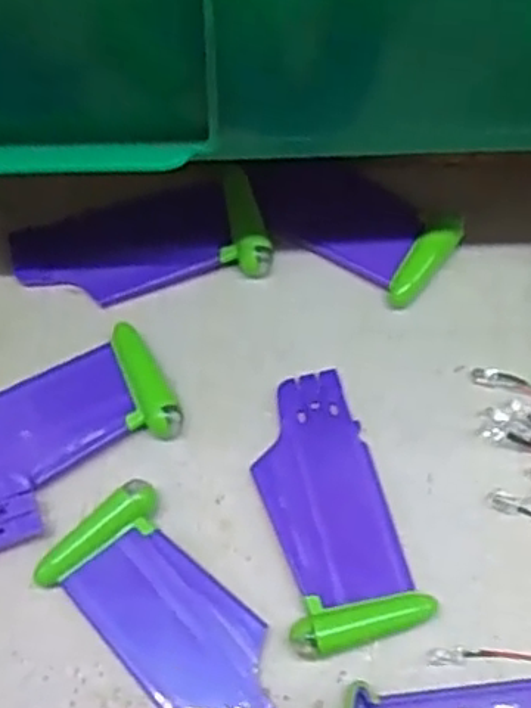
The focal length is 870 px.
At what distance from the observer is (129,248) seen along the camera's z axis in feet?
1.07

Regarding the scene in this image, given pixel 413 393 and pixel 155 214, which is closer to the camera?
pixel 413 393

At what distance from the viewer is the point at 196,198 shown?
0.33 metres

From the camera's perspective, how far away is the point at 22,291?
32.0 cm

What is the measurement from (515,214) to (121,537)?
19.4cm

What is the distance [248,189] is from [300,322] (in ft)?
0.18

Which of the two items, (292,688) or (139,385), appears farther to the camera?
(139,385)

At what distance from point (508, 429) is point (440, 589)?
5.8cm

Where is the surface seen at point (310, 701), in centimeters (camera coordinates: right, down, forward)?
(1.3, 10.3, 25.0)

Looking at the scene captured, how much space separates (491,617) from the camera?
0.857 feet

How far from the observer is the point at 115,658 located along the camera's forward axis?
0.26 metres

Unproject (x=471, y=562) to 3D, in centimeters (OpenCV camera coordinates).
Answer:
(6.5, 6.6, 26.8)

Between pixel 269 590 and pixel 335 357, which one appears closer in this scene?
pixel 269 590

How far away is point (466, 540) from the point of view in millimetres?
271

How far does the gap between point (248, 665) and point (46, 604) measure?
0.07m

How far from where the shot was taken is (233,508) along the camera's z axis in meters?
0.28

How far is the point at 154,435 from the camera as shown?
11.42 inches

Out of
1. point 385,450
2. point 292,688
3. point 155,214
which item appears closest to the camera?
point 292,688

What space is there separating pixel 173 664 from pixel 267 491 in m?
0.06

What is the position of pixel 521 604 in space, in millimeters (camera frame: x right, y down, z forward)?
(79, 77, 262)

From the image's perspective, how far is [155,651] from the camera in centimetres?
25.6

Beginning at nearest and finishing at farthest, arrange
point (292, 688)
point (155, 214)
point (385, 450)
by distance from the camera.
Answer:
point (292, 688) < point (385, 450) < point (155, 214)

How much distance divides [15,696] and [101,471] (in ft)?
0.24
